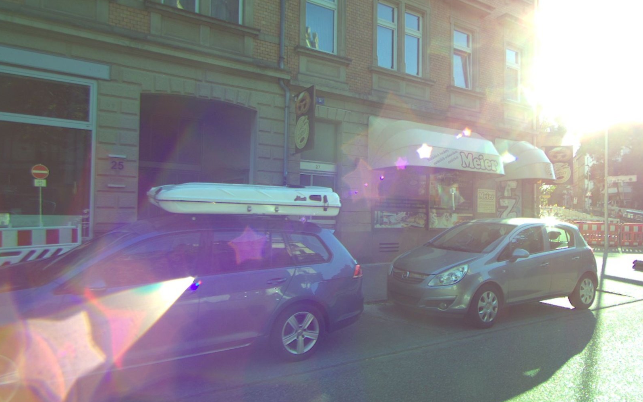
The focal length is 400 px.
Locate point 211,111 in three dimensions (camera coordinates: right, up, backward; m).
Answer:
(-3.35, 2.63, -12.18)

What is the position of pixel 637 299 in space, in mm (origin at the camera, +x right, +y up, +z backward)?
(5869, -1761, -7276)

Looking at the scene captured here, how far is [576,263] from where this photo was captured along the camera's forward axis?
21.6 ft

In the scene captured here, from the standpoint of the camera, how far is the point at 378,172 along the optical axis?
36.1 ft

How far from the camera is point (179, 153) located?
12673 mm

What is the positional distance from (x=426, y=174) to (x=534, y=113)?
16.1 ft

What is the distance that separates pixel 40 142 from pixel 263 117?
277 inches

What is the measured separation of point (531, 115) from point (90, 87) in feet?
46.0

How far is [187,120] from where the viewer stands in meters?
13.1

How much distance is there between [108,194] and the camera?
7851 millimetres

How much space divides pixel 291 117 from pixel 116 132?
3.86m

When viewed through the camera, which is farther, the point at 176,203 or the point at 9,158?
the point at 9,158

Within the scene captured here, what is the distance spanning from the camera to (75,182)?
810 centimetres

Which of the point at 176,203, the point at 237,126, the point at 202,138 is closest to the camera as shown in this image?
the point at 176,203

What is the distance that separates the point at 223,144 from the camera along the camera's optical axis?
11.6 metres

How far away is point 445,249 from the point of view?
19.9 ft

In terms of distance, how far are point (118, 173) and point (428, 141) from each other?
728 cm

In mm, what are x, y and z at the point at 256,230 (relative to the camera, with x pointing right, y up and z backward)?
(-685, -294, -4213)

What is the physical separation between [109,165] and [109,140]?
470mm

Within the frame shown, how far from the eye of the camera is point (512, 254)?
19.2 feet

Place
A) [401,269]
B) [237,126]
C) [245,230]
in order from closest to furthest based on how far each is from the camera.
[245,230], [401,269], [237,126]

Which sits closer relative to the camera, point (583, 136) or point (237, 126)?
point (237, 126)

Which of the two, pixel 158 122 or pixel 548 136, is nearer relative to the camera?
pixel 158 122
